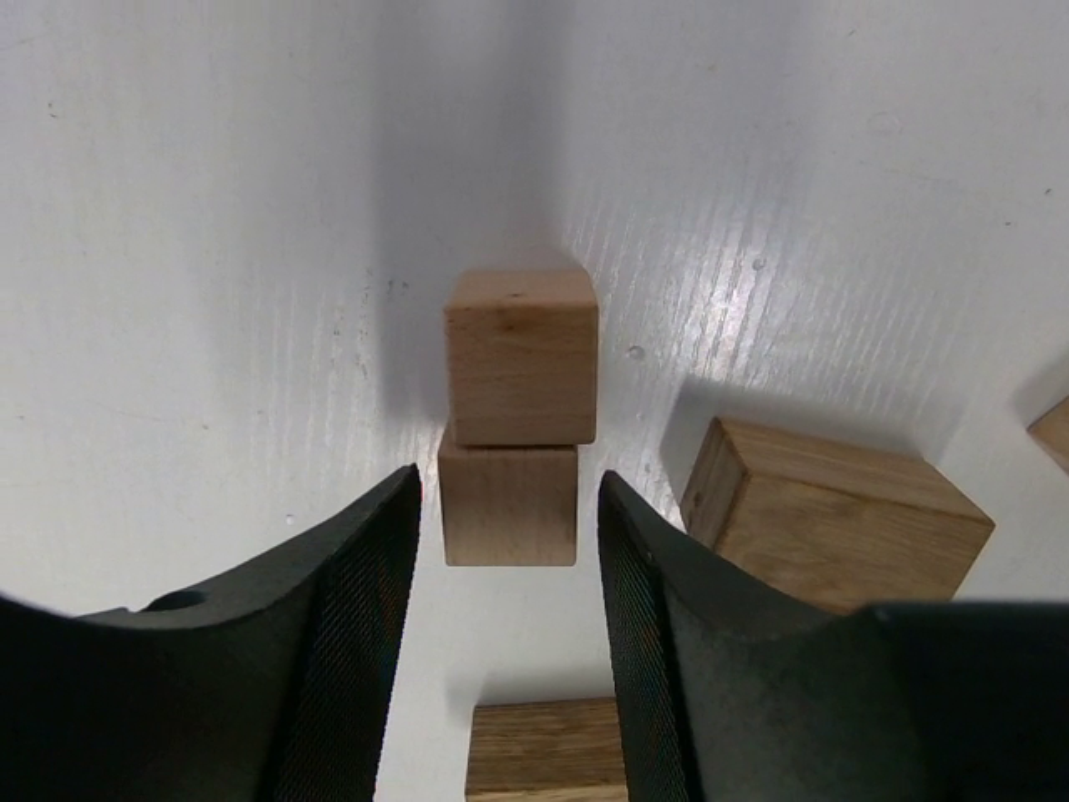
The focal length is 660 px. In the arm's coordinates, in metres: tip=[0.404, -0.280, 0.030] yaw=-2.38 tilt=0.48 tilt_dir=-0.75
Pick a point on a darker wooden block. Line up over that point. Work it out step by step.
Darker wooden block: at (835, 510)
Spot straight below the gripper: (506, 482)
Gap right in the picture ≈ 0.072 m
Gap up in the picture ≈ -0.001 m
Picture right, in the arm's axes = (cos(yaw), sin(yaw)) = (cos(-2.38), sin(-2.38)) = (-0.724, -0.690)
Picture up, in the arm's axes = (-sin(yaw), cos(yaw)) = (0.690, -0.724)
Move = gap right × picture right + gap up × picture up = 0.072 × (-0.724, -0.690) + (-0.001) × (0.690, -0.724) = (-0.053, -0.049) m
Target = tip + move = (0.404, -0.280) + (-0.053, -0.049) = (0.351, -0.329) m
Length of the move = √((-0.053)² + (-0.049)²) = 0.072 m
Lined up before the move (within 0.02 m)? 0.072 ≥ 0.02, so no
